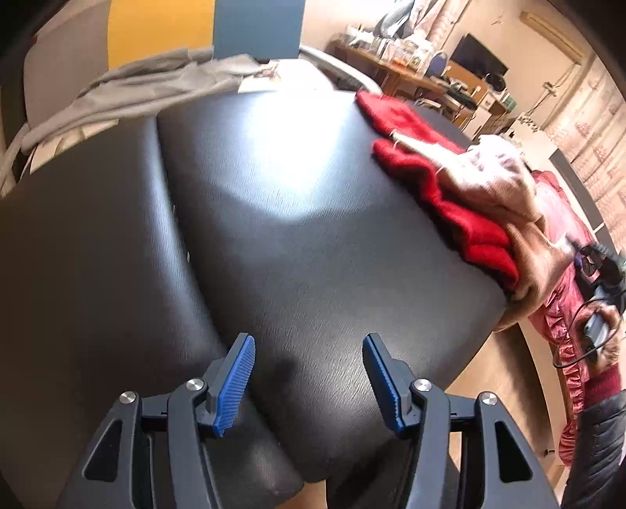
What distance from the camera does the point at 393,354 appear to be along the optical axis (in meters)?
0.19

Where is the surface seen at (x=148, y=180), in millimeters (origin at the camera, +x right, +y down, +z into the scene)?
(-183, -104, 215)

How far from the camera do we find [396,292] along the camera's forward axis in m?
0.22

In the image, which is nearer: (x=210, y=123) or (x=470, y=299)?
(x=470, y=299)

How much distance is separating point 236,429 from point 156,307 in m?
0.11

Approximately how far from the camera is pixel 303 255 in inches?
8.40

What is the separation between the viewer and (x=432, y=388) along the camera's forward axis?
7.2 centimetres

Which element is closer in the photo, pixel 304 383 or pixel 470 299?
pixel 304 383

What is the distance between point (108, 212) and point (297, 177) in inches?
8.61

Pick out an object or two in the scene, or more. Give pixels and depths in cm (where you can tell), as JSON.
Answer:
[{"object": "black padded table", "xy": [298, 234], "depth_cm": 22.2}, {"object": "red garment", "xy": [438, 194], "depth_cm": 28.5}, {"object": "shiny pink ruffled cloth", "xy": [563, 313]}, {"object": "grey garment", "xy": [149, 91]}]

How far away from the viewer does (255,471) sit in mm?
123

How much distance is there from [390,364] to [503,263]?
1.001 feet

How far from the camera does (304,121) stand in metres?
0.33

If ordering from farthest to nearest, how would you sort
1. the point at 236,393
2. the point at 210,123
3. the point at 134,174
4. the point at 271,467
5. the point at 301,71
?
the point at 301,71 → the point at 210,123 → the point at 134,174 → the point at 271,467 → the point at 236,393

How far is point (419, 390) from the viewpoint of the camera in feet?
0.24

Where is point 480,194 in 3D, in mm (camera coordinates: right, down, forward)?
(236, -107, 256)

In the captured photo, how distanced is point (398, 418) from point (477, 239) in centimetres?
29.5

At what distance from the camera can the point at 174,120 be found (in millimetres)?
272
